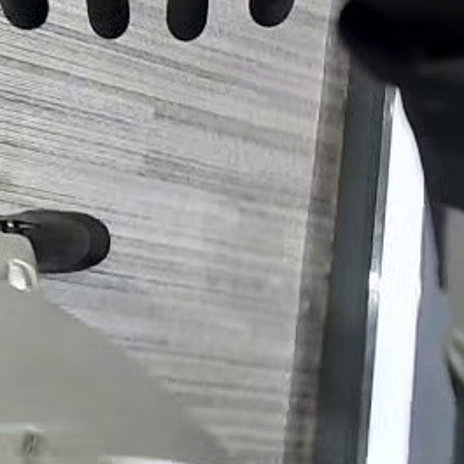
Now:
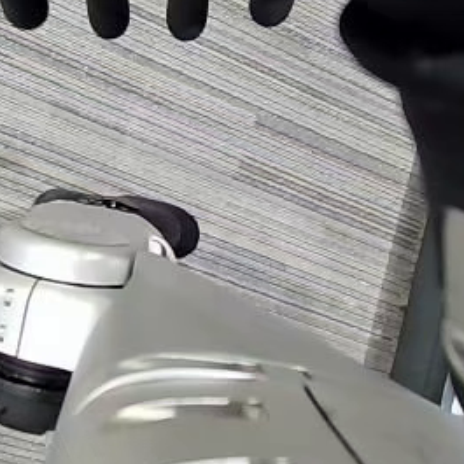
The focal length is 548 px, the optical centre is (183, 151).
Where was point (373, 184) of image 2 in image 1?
[281, 158]
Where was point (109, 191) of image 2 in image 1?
[8, 209]
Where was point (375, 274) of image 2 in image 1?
[295, 247]
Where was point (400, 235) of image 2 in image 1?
[314, 204]
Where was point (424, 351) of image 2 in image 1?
[347, 315]
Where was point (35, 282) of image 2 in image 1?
out of view
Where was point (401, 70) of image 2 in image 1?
on the gripper
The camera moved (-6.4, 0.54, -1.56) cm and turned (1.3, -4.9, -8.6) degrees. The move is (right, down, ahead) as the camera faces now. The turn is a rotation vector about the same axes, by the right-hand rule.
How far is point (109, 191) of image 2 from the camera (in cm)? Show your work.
In image 1: (8, 209)
Lens distortion: small
With the camera's turn undone = (8, 209) rotated by (-1.3, 4.9, 8.6) degrees = (51, 197)
Shift in x = 51 - 109 = -58 px
Pixels from centre = 51 - 183 = -132 px
Depth = (focal length * move right - pixels from centre * move ahead) / shift = (548 * (-6.4) - (-132) * (-1.56)) / (-58) = (-3507.2 - 205.92) / (-58) = -3713.12 / (-58) = 64.0 cm
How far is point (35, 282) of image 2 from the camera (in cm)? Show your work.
In image 1: out of view, so can't triangulate
Depth ≈ 28.4 cm
